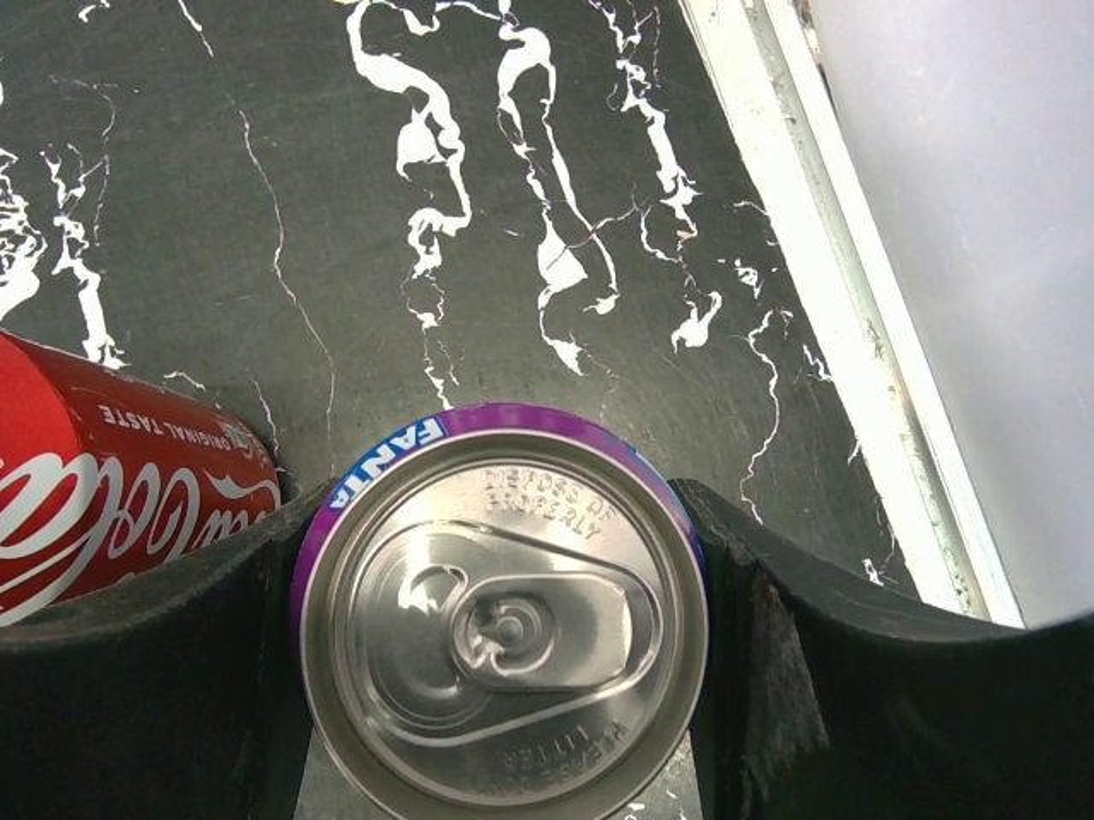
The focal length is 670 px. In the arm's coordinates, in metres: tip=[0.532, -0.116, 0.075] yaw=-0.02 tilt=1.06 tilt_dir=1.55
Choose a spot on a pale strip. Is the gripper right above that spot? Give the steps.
Pale strip: pixel (821, 257)
Where the gripper would land: (511, 492)
Offset right in the image ≈ 0.105 m
Offset up in the image ≈ 0.084 m
Image right, in the arm's axes = (cos(yaw), sin(yaw)) = (cos(-0.02), sin(-0.02)) = (1.000, -0.020)
Image up, in the arm's axes = (-sin(yaw), cos(yaw)) = (0.020, 1.000)
Move = offset right × image right + offset up × image up = 0.105 × (1.000, -0.020) + 0.084 × (0.020, 1.000) = (0.107, 0.082) m
Goal = tip + move = (0.532, -0.116) + (0.107, 0.082) = (0.639, -0.034) m
Distance to move = √(0.107² + 0.082²) = 0.135 m
Lined up (within 0.02 m)? 0.135 ≥ 0.02, so no
